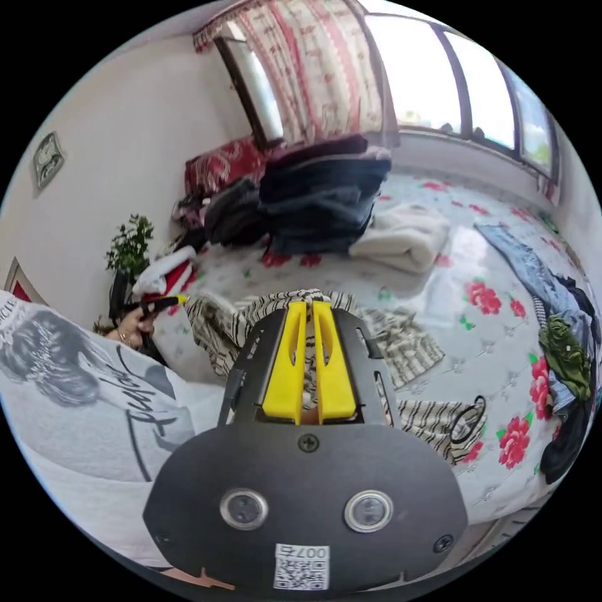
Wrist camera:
> Report the depth value at the surface at <279, 224>. Tell me briefly.
About 65.9 centimeters.
> Report the depth value at the surface at <346, 276>. Tell me briefly.
About 60.4 centimeters.
> Report the depth value at the surface at <284, 278>. Tell me briefly.
About 68.6 centimeters.
> Report the depth value at the surface at <305, 456>. Tell me briefly.
About 4.1 centimeters.
